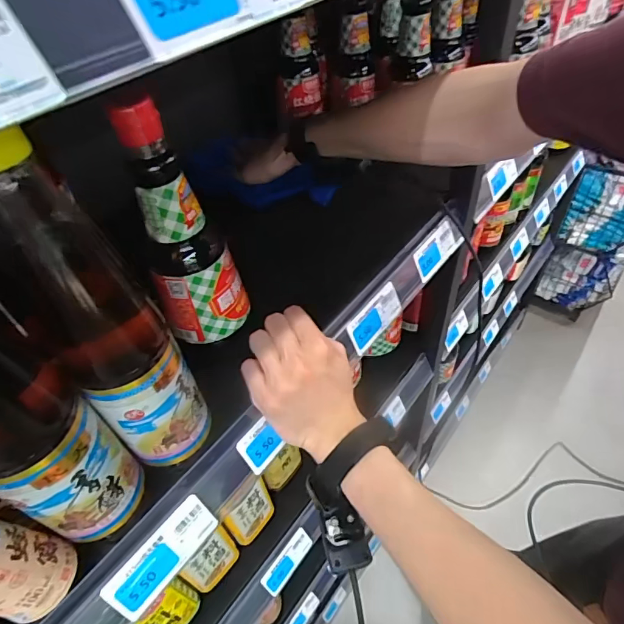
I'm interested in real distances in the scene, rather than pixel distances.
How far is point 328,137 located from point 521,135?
0.658ft

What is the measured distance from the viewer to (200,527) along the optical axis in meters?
0.32

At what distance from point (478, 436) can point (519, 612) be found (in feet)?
4.65

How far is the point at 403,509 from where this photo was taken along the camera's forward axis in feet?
0.96

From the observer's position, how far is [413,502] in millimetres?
296

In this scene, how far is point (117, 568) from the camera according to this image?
0.939ft

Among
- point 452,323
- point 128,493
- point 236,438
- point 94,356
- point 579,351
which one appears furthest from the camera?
point 579,351

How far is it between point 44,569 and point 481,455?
1.48 metres

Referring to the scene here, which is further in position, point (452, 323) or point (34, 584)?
point (452, 323)

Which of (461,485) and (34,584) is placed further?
(461,485)

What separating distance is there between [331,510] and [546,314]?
180.4 centimetres

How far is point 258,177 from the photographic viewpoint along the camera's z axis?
54.8 centimetres

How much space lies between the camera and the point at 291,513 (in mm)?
584

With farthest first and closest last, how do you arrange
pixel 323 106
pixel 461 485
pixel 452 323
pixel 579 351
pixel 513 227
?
pixel 579 351
pixel 461 485
pixel 513 227
pixel 452 323
pixel 323 106

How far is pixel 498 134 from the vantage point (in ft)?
1.07

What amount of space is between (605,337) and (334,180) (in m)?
1.83

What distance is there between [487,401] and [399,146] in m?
1.44

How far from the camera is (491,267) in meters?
0.91

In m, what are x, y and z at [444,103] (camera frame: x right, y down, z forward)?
(0.105, -0.165, 0.343)

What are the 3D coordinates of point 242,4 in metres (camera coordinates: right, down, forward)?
(-0.027, -0.117, 0.166)

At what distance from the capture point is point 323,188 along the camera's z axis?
1.845 feet

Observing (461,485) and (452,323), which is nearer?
(452,323)

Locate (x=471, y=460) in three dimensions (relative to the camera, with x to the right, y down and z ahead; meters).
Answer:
(0.539, 0.502, 1.466)
